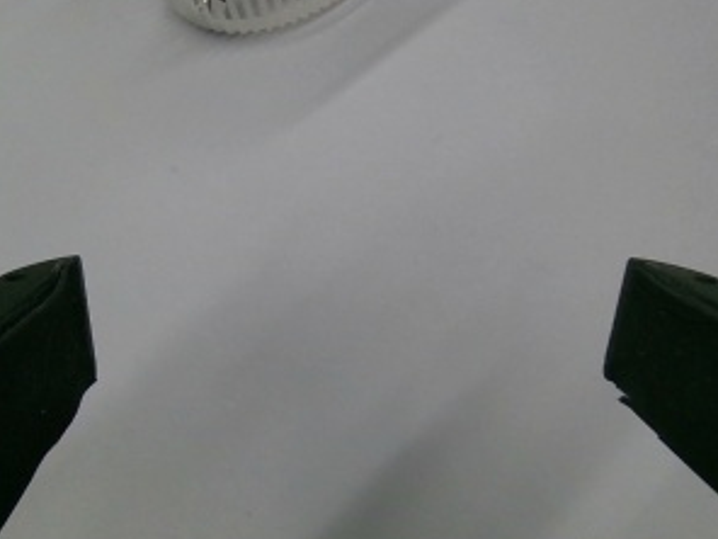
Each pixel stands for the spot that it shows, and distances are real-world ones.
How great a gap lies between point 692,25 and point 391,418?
0.716 ft

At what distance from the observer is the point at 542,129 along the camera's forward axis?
0.720 feet

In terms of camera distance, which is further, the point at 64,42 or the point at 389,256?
the point at 64,42

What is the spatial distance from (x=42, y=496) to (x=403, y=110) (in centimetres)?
19.8

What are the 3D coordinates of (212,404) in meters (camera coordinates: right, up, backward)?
(-0.049, -0.045, -0.171)

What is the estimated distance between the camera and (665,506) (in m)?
0.153

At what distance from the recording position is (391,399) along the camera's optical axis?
0.170 metres

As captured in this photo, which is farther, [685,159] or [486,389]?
[685,159]

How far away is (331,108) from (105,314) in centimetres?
12.8

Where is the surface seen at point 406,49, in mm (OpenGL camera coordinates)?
(21, 101, -247)

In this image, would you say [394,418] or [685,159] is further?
[685,159]

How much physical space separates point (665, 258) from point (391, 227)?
0.310ft

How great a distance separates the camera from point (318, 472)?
0.160 m

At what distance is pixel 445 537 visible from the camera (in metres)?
0.151

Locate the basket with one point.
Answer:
(260, 3)

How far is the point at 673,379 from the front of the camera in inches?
3.27

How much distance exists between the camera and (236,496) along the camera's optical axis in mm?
157

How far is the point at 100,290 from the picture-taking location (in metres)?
0.194
